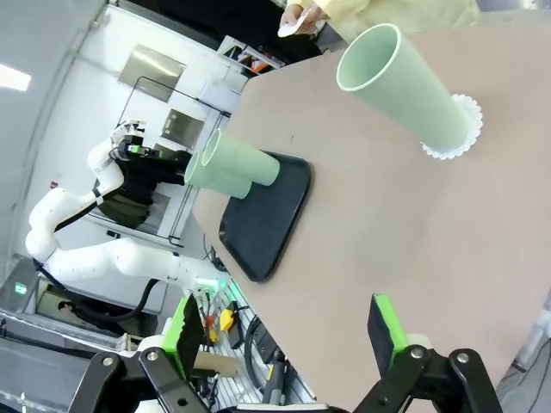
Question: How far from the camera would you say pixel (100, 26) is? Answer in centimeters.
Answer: About 314.2 cm

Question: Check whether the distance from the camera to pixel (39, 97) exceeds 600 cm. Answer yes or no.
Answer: No

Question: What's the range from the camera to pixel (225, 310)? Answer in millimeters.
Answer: About 959 mm

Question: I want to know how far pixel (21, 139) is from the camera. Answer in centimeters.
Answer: About 264.5 cm

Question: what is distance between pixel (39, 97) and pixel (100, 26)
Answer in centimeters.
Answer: About 131.6 cm

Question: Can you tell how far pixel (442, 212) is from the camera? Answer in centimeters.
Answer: About 32.8 cm

